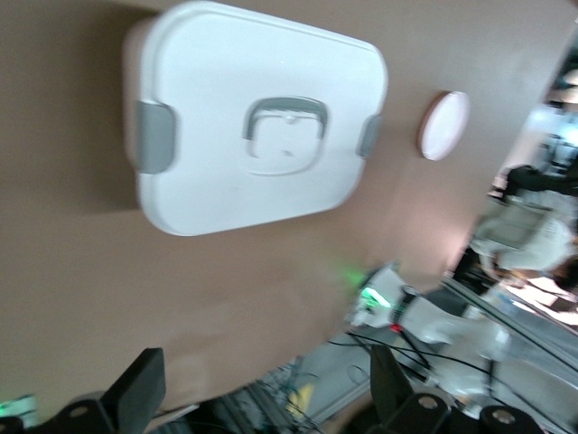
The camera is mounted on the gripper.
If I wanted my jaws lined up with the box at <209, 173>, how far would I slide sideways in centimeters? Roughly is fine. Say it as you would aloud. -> Left eight centimetres.
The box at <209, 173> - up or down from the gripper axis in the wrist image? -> Up.
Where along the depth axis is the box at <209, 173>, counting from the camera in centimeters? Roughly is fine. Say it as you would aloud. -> Thirty-eight centimetres.
